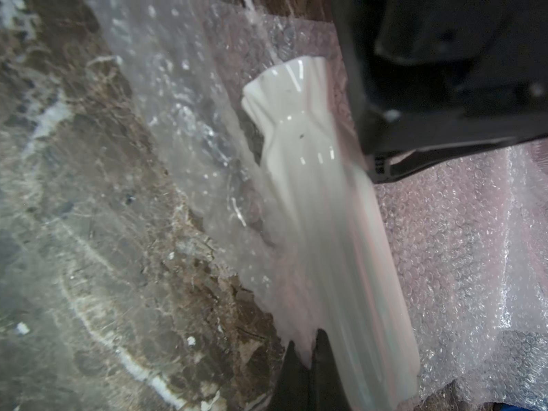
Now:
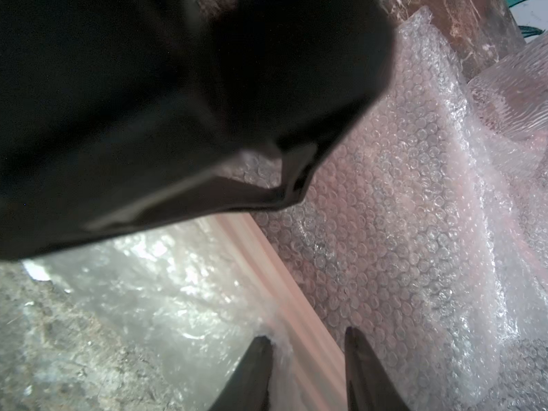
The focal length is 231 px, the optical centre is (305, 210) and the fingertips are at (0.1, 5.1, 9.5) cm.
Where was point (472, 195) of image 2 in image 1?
[505, 206]
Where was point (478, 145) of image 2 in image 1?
[520, 167]
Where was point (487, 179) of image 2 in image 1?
[518, 197]
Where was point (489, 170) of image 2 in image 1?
[523, 190]
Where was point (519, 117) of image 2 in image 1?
out of view
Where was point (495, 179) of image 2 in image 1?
[526, 199]
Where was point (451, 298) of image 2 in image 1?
[476, 282]
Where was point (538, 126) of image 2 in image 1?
out of view
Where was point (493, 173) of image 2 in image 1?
[525, 193]
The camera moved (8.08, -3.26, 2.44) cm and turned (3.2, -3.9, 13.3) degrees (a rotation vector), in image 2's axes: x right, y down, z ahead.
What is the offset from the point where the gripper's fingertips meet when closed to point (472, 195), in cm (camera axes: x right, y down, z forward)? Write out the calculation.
Match in image 1: (505, 206)
Lens distortion: small
Without the rotation = (505, 206) rotated by (-3.2, 3.9, -13.3) degrees = (528, 168)
Disparity in x = 528 - 472 = 56 px
Pixels from centre = 528 - 305 = 223 px
Depth = (focal length · move right - pixels from centre · move ahead) / disparity = (231 · 8.08 - 223 · 2.44) / 56 = (1866.48 - 544.12) / 56 = 1322.36 / 56 = 23.6 cm
Right of the camera = (x - centre x) · depth / focal length = (472 - 305) · 23.6 / 231 = 17.1 cm
Down from the camera = (y - centre y) · depth / focal length = (195 - 210) · 23.6 / 231 = -1.5 cm
Offset = (right, down, depth) - fingertips = (17.1, -1.5, 23.6) - (0.1, 5.1, 9.5) = (17.0, -6.6, 14.1) cm
Would the fingertips close on that exact spot? no
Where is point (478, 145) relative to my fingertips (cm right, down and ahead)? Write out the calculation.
Match in image 1: (520, 167)
Lens distortion: small
Without the rotation = (520, 167) rotated by (-3.2, 3.9, -13.3) degrees = (532, 125)
Disparity in x = 532 - 478 = 54 px
Pixels from centre = 532 - 305 = 227 px
Depth = (focal length · move right - pixels from centre · move ahead) / disparity = (231 · 8.08 - 227 · 2.44) / 54 = (1866.48 - 553.88) / 54 = 1312.6 / 54 = 24.3 cm
Right of the camera ≈ 18.2 cm
Down from the camera ≈ -6.4 cm
Offset = (right, down, depth) - fingertips = (18.2, -6.4, 24.3) - (0.1, 5.1, 9.5) = (18.1, -11.5, 14.8) cm
Would the fingertips close on that exact spot? no
